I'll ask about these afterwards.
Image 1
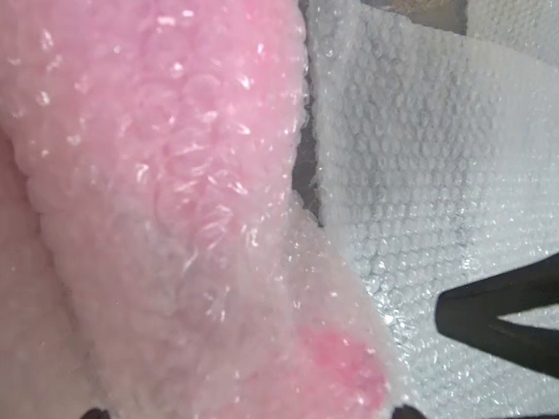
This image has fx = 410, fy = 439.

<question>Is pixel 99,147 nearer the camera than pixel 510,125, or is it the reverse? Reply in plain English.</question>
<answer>pixel 99,147</answer>
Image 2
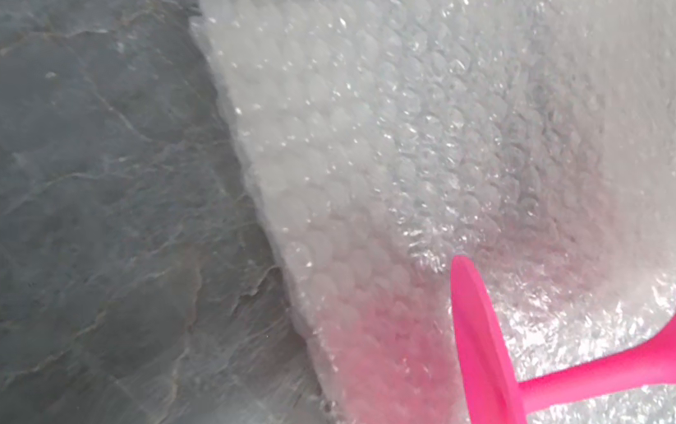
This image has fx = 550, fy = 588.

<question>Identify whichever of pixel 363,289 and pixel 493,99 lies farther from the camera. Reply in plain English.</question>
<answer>My answer is pixel 493,99.</answer>
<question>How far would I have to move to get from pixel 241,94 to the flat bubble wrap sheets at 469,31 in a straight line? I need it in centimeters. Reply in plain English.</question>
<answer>About 8.5 cm, straight-line.</answer>
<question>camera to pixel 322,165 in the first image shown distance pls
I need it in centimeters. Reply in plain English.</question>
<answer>Somewhere near 21.1 cm.</answer>
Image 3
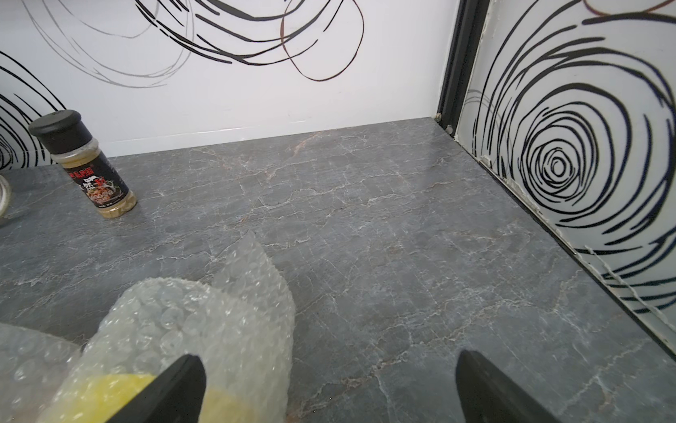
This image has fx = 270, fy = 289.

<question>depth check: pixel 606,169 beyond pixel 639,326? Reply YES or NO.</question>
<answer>YES</answer>
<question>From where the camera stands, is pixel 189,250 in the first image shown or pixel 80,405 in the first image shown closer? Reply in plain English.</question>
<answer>Pretty sure it's pixel 189,250 in the first image shown.</answer>
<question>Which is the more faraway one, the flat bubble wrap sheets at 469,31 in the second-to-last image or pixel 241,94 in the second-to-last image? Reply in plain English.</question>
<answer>That would be the flat bubble wrap sheets at 469,31 in the second-to-last image.</answer>
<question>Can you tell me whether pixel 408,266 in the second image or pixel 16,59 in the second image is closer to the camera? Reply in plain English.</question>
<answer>Pixel 16,59 in the second image, by the look of it.</answer>
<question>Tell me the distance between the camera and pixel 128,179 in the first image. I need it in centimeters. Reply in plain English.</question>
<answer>Approximately 9.7 cm.</answer>
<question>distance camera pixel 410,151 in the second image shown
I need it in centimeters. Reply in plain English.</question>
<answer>The depth is 17.3 cm.</answer>
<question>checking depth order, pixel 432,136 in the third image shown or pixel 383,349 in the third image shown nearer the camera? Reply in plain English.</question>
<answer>Going with pixel 383,349 in the third image shown.</answer>
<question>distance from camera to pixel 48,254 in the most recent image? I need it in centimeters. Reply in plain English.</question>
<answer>Around 27.0 cm.</answer>
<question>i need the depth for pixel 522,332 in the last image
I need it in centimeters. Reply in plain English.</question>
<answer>The camera is 20.0 cm from pixel 522,332 in the last image.</answer>
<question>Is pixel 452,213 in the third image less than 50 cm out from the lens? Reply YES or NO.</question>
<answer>YES</answer>
